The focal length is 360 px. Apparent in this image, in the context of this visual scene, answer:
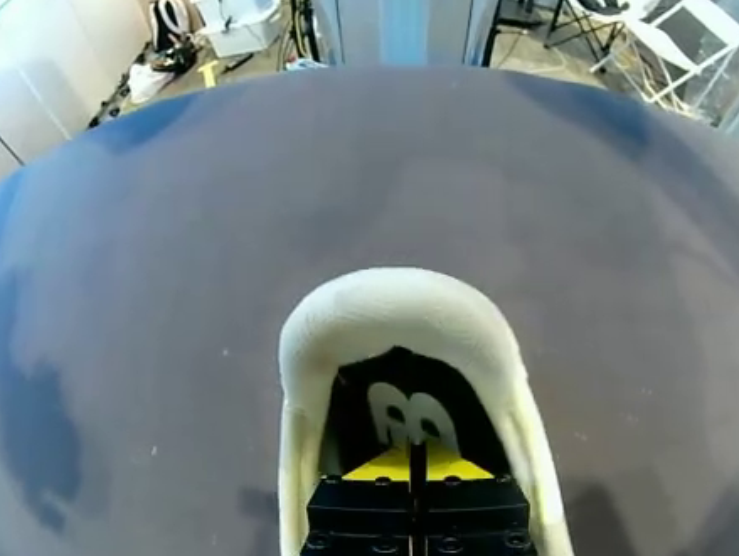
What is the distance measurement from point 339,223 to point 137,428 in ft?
0.581

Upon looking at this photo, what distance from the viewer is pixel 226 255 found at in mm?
208

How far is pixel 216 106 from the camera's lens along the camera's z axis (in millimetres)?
277

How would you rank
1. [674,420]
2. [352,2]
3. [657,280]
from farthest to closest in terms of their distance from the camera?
[352,2] → [657,280] → [674,420]

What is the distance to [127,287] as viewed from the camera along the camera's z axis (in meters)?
0.208

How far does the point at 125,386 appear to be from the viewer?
0.179 meters

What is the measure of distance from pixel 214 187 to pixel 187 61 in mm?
2237

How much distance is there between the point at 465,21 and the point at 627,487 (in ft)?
2.224

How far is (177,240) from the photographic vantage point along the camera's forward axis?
0.218 meters

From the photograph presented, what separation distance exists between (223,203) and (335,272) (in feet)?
0.328

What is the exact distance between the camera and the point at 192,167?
24.6 centimetres

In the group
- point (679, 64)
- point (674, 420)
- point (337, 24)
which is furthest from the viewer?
point (679, 64)

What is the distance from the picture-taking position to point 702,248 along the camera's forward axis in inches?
7.09

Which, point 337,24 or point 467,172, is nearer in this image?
point 467,172

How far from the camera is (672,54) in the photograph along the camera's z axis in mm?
935

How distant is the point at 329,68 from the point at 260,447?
29.9cm

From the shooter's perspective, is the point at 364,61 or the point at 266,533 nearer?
the point at 266,533

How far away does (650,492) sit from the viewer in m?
0.123

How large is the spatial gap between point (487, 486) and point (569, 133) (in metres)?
0.260

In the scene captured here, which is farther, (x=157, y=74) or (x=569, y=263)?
(x=157, y=74)

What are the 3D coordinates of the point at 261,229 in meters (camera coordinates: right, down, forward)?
(-0.067, -0.030, 0.212)

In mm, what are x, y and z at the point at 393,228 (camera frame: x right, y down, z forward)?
(13, -29, 204)

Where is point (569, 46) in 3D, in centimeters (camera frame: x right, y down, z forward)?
(115.0, -147.0, 159.0)
